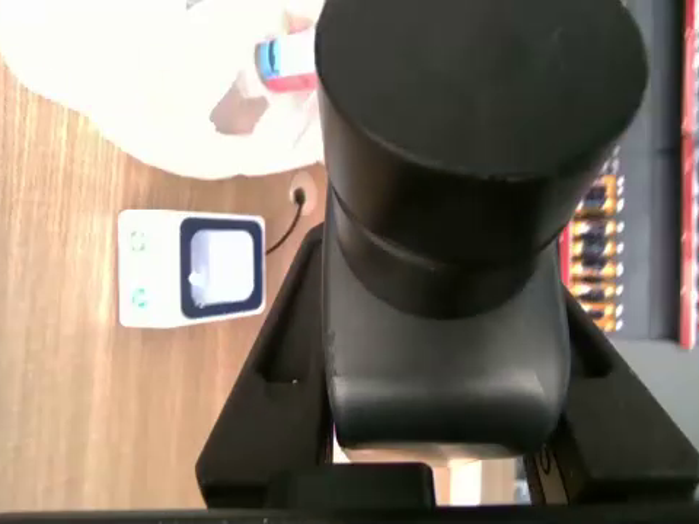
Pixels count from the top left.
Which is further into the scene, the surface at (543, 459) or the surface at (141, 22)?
surface at (141, 22)
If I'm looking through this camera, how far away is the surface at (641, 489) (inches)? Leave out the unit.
2.7
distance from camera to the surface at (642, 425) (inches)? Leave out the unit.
2.9
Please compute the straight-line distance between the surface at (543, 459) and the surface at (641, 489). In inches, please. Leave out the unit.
0.7
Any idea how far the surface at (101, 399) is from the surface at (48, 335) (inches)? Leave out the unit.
3.0
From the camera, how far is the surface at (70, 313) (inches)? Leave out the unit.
15.1
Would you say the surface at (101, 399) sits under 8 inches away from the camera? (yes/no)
no
